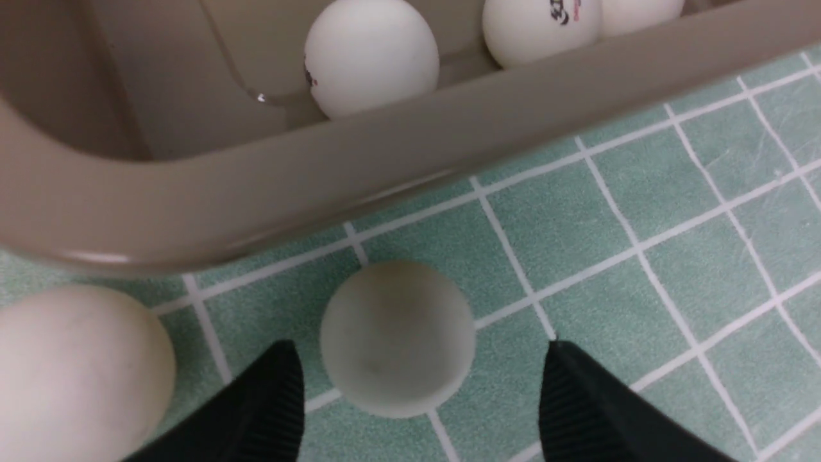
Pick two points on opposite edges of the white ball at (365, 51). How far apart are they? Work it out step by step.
True size ≈ 3.7 cm
Edge pixels: (305, 67), (432, 34)
Size in pixels = √((432 − 305)² + (67 − 34)²) = 131 px
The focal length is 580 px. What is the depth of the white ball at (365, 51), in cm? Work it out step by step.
Depth = focal length × true size / size in pixels = 580 × 3.7 / 131 = 16.4 cm
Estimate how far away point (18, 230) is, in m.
0.068
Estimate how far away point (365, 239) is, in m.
0.176
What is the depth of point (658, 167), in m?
0.221
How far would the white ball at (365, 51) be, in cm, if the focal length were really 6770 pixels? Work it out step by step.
Depth = focal length × true size / size in pixels = 6770 × 3.7 / 131 = 191.2 cm
